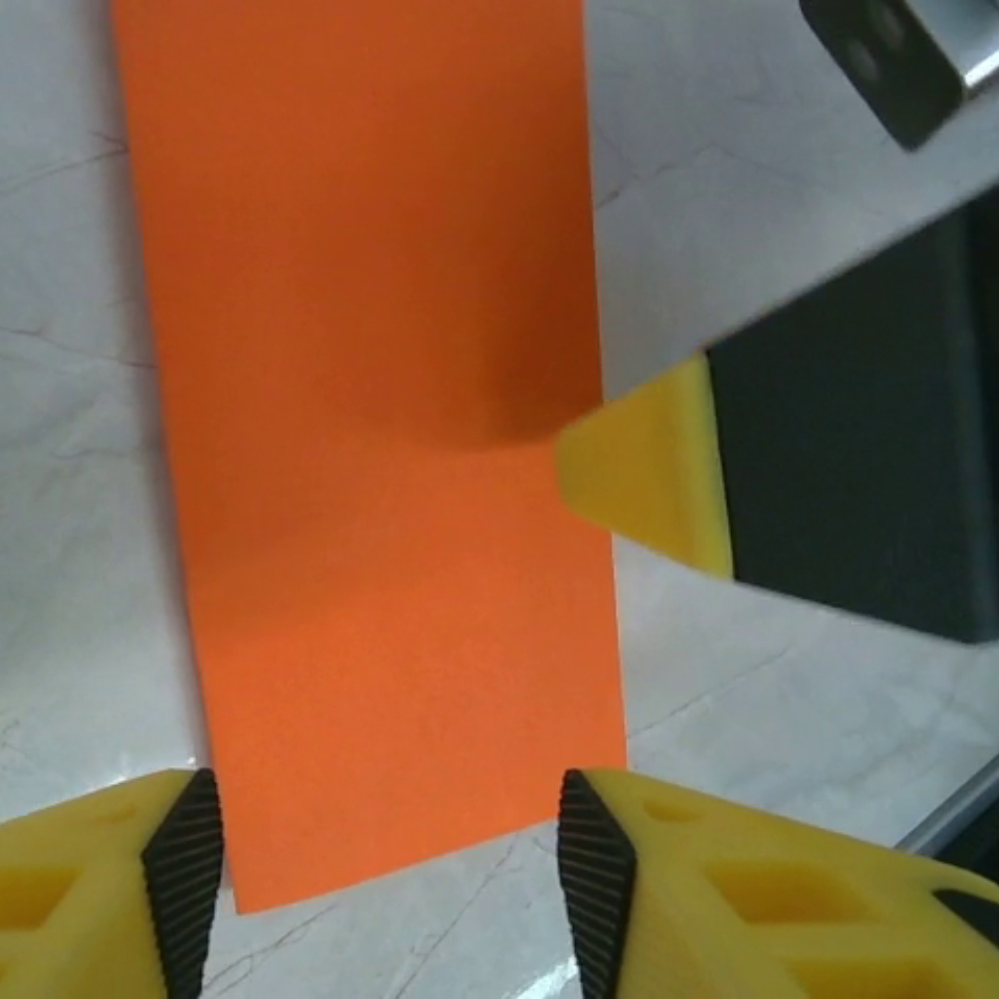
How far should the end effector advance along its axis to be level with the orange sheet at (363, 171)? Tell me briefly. 4.3 inches.
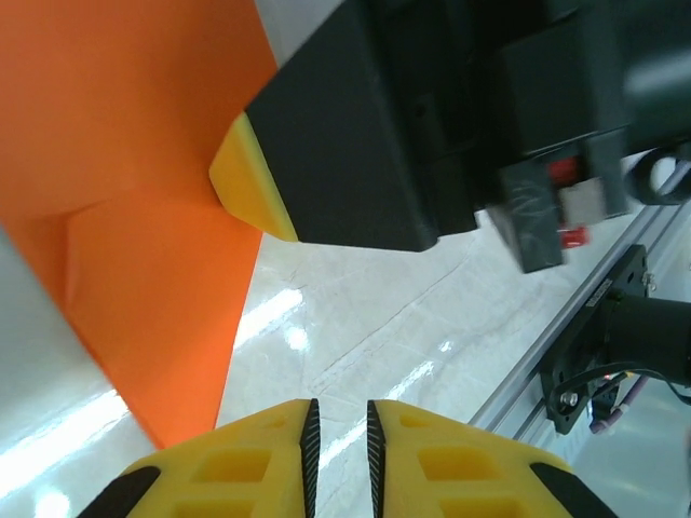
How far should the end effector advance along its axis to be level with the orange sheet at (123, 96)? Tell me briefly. 2.3 inches.
